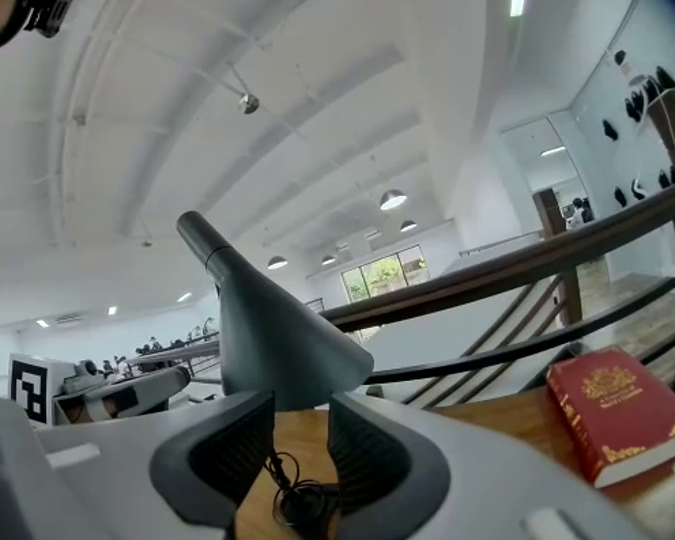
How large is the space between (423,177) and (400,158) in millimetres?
1526

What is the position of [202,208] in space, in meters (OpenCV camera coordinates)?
(-3.157, -1.545, 4.194)

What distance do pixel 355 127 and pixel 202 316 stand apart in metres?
6.96

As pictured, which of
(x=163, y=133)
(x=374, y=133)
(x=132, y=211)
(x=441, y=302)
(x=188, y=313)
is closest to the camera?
(x=441, y=302)

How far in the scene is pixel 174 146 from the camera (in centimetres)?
221.1

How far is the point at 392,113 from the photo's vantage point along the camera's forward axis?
3691mm

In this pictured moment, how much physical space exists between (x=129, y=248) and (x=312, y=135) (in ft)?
16.02

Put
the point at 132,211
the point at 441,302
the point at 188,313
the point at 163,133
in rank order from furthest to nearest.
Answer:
the point at 188,313 → the point at 132,211 → the point at 163,133 → the point at 441,302

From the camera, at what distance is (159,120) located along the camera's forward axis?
1849 mm

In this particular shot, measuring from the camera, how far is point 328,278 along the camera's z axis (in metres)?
7.67

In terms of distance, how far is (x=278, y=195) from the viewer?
513.7 cm

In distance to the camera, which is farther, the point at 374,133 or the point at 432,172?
the point at 432,172

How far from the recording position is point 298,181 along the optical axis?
494.4cm

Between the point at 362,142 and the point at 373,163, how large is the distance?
0.81 meters

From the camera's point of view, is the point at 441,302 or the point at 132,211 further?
the point at 132,211

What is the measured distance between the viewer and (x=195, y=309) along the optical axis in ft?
19.11

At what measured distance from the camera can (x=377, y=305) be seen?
590mm

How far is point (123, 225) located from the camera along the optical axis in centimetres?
308.2

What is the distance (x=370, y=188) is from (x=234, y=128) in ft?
12.94

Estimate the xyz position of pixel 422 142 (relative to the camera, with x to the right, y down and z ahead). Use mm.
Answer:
(2144, -3122, 4640)

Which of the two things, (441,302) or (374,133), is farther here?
(374,133)

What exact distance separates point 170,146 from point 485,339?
460.7 centimetres

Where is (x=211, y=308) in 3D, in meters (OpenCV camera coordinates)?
(-4.201, 1.237, 5.998)
